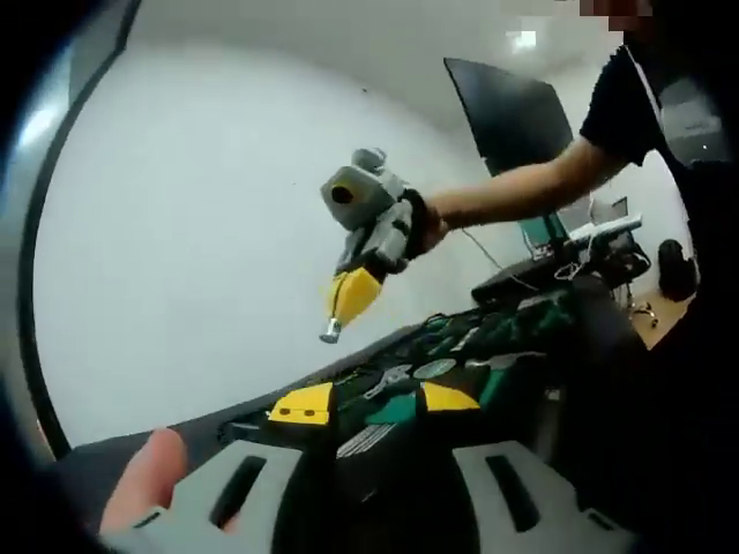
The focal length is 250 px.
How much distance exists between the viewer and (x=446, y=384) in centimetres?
22.0

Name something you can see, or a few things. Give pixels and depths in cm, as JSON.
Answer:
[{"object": "toolbox", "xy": [462, 346], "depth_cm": 33.1}]

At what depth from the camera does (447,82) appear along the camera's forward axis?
148.3 cm

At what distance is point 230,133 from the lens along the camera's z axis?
2.048 ft

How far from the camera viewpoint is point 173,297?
42.1cm

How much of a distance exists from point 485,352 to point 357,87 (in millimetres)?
1758

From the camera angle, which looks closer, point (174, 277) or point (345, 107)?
point (174, 277)

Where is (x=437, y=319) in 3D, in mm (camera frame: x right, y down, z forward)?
(161, 110, 615)

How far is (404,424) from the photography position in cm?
17.0

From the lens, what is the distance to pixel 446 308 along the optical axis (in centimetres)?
114.1

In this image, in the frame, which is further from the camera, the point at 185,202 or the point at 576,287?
the point at 185,202

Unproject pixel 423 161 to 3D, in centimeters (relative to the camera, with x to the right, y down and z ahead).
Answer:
(31.9, -75.8, 146.5)

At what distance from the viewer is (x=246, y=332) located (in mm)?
528

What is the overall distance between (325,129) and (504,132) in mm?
761

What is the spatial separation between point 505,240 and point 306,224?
5.916 feet

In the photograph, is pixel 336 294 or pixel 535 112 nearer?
pixel 336 294

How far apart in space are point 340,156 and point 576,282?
0.972m

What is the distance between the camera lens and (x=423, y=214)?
273 mm
